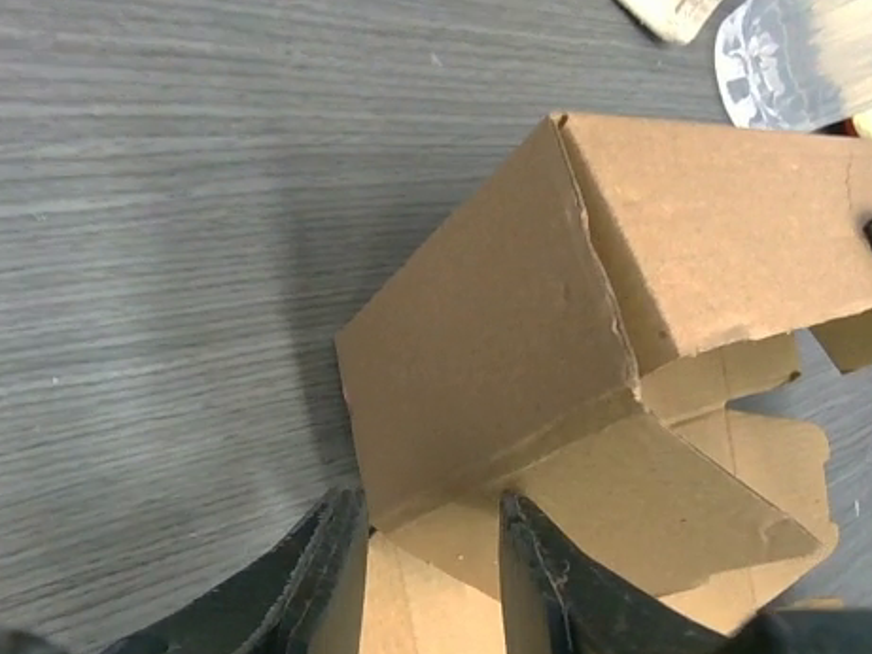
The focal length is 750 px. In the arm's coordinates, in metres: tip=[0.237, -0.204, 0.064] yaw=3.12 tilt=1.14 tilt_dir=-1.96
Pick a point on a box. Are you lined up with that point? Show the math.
Box: at (562, 350)
Where the gripper would land if lowered vertically: (310, 515)
Gap right in the picture ≈ 0.005 m
Gap up in the picture ≈ 0.028 m
Picture right, in the arm's axes = (cos(yaw), sin(yaw)) = (cos(3.12), sin(3.12)) = (-1.000, 0.022)
Picture up, in the arm's axes = (-sin(yaw), cos(yaw)) = (-0.022, -1.000)
Move = gap right × picture right + gap up × picture up = 0.005 × (-1.000, 0.022) + 0.028 × (-0.022, -1.000) = (-0.006, -0.028) m
Goal = tip + move = (0.237, -0.204) + (-0.006, -0.028) = (0.231, -0.232) m
Length of the move = √((-0.006)² + (-0.028)²) = 0.029 m
Lined up (within 0.02 m)? 0.029 ≥ 0.02, so no
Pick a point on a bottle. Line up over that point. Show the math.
Bottle: at (852, 38)
Where the gripper would land if lowered vertically: (310, 515)
Gap right in the picture ≈ 0.195 m
Gap up in the picture ≈ 0.182 m
Picture right, in the arm's axes = (cos(yaw), sin(yaw)) = (cos(3.12), sin(3.12)) = (-1.000, 0.022)
Picture up, in the arm's axes = (-sin(yaw), cos(yaw)) = (-0.022, -1.000)
Move = gap right × picture right + gap up × picture up = 0.195 × (-1.000, 0.022) + 0.182 × (-0.022, -1.000) = (-0.199, -0.178) m
Goal = tip + move = (0.237, -0.204) + (-0.199, -0.178) = (0.038, -0.382) m
Length of the move = √((-0.199)² + (-0.178)²) = 0.267 m
Lined up before the move (within 0.02 m)? 0.267 ≥ 0.02, so no
